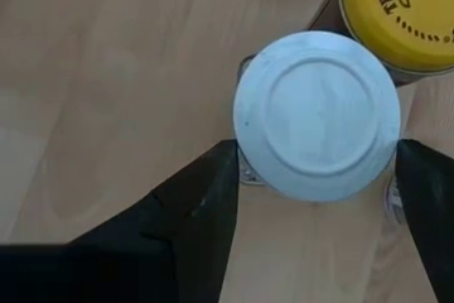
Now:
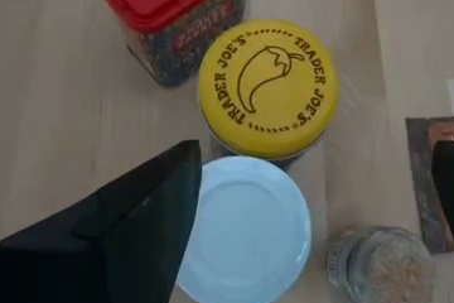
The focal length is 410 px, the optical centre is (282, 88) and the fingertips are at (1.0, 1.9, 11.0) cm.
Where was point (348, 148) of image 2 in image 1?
[445, 82]
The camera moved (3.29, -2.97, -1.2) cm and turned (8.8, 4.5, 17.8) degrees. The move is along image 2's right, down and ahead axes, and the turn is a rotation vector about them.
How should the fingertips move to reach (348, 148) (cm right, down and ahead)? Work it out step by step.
Same point in image 1: (445, 82)
Lens distortion: small
Without the rotation = (445, 82) rotated by (-8.8, -4.5, -17.8) degrees = (410, 100)
Parallax in x = 410 - 348 = 62 px
Pixels from centre = 410 - 282 = 128 px
Depth = (focal length * move right - pixels from centre * move ahead) / parallax = (410 * 3.29 - 128 * (-1.2)) / 62 = (1348.9 - (-153.6)) / 62 = 1502.5 / 62 = 24.2 cm
Right of the camera = (x - centre x) * depth / focal length = (348 - 282) * 24.2 / 410 = 3.9 cm
Down from the camera = (y - centre y) * depth / focal length = (148 - 88) * 24.2 / 410 = 3.5 cm
From the fingertips = (right, down, depth) - fingertips = (3.9, 3.5, 24.2) - (1.0, 1.9, 11.0) = (2.9, 1.6, 13.2) cm
Between the fingers? no
